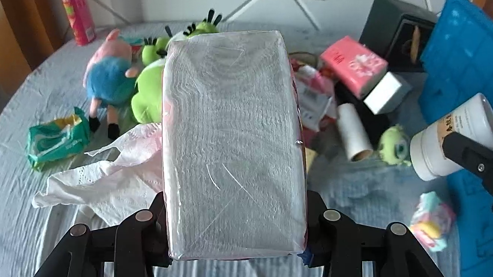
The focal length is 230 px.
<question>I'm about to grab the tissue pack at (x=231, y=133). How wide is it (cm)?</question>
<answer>Best guess: 4.9 cm.</answer>
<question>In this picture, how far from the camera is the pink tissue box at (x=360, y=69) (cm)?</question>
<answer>Roughly 38.2 cm from the viewpoint.</answer>
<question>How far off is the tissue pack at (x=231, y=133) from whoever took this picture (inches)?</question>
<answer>Its depth is about 3.1 in.</answer>
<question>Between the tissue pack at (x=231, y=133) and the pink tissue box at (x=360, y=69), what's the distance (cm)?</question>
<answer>roughly 38.8 cm</answer>
